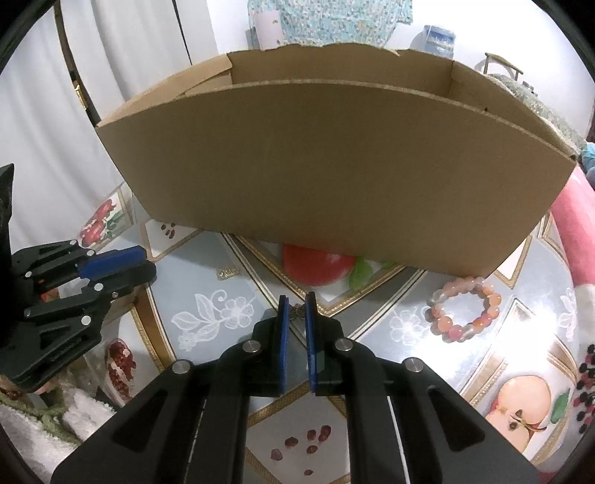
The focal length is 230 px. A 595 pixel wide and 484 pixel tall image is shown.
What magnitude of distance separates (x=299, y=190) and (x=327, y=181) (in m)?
0.016

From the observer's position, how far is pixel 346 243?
13.8 cm

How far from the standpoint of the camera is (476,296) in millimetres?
118

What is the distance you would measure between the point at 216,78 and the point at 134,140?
0.612 feet

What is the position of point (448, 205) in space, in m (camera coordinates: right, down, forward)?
(0.071, -0.019, 0.086)

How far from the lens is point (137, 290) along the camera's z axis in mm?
153

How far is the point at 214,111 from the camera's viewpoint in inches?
3.14

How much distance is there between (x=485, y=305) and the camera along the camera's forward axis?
4.44 inches

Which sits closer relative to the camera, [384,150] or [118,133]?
[384,150]

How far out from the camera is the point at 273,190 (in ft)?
0.378

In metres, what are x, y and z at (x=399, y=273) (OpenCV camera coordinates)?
(0.070, 0.018, 0.139)

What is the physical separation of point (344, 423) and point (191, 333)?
108 mm

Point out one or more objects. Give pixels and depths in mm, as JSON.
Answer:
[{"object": "open brown cardboard box", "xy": [335, 168], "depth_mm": 92}]

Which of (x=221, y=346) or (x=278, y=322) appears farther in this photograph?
(x=221, y=346)

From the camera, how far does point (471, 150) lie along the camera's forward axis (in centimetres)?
6.0

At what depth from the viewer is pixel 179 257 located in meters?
0.169

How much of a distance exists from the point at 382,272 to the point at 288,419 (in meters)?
0.107

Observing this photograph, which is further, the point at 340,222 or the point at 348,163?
the point at 340,222
